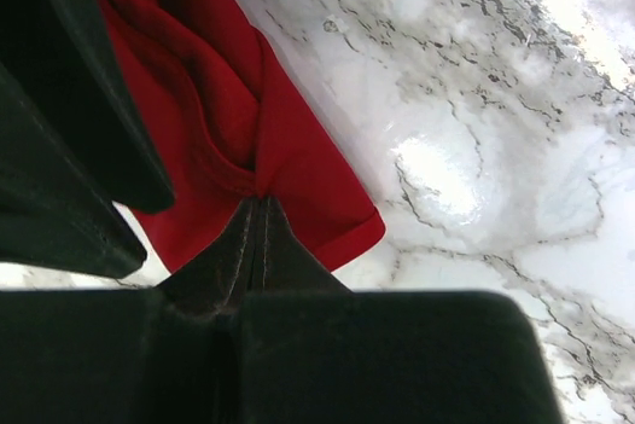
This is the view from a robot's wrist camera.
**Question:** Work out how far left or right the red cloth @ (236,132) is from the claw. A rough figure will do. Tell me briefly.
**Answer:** Should be 8 mm left.

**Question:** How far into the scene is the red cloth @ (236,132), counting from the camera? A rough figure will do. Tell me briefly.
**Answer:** Estimated at 148 mm.

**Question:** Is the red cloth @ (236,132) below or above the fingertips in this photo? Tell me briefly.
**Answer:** The red cloth @ (236,132) appears above the fingertips in the photo.

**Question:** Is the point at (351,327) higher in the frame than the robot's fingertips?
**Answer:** No.

